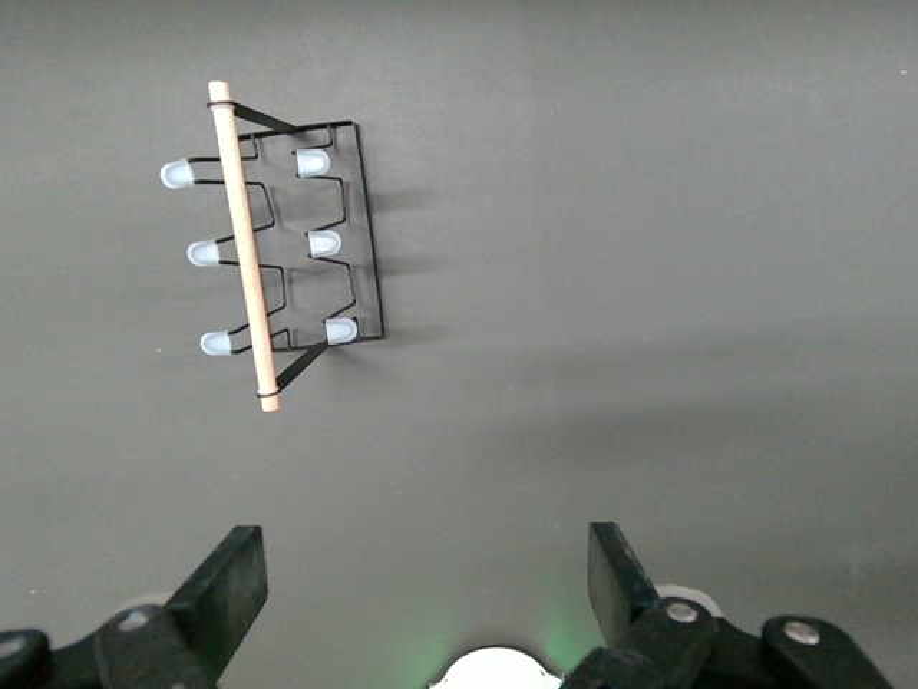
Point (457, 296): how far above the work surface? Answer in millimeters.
0

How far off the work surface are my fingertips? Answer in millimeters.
456

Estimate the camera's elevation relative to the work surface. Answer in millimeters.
600

